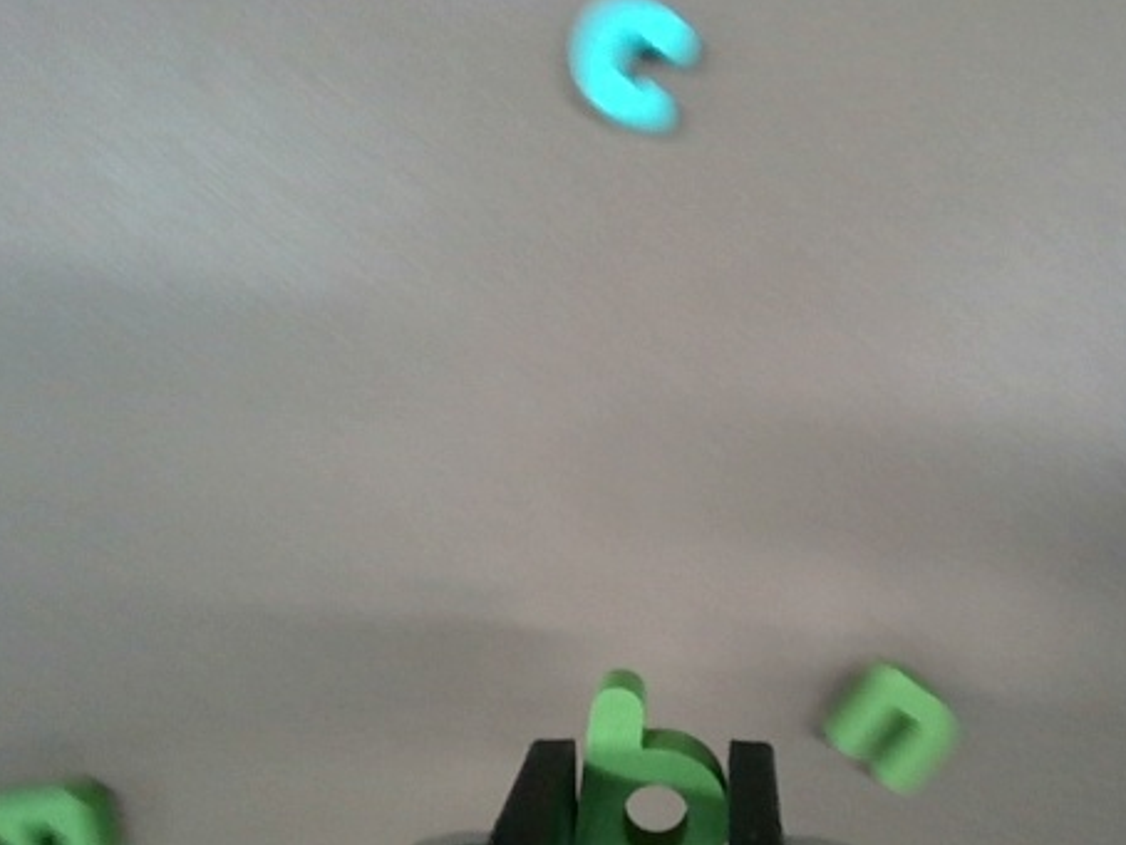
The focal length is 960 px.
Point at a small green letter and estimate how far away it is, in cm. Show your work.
Location: (633, 757)
Endpoints: (583, 772), (726, 788)
Size in pixels = sqrt((726 - 583)^2 + (788 - 772)^2) = 144 px
Actual size: about 2.2 cm
Depth = focal length * actual size / size in pixels = 960 * 2.2 / 144 = 14.7 cm
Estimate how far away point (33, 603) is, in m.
0.216
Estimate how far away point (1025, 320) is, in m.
0.221
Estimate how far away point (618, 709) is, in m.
0.149
